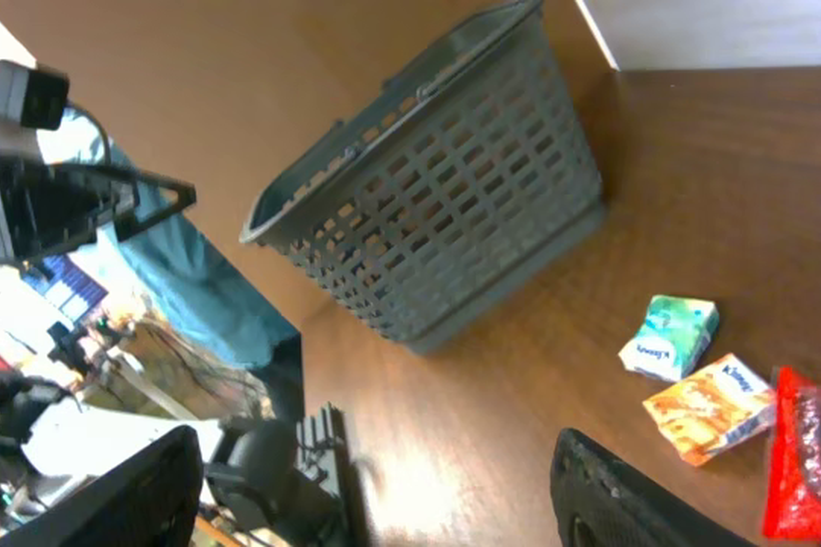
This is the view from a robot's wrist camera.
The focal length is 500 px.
Q1. Which way should the camera turn, left or right, for the red bag located at (798, 517) to leave the frame before whatever is at the centre of the current view does?
A1. left

Q2. The red bag located at (798, 517) would vanish from the frame earliest under a pan in which direction, right or left?
A2. left

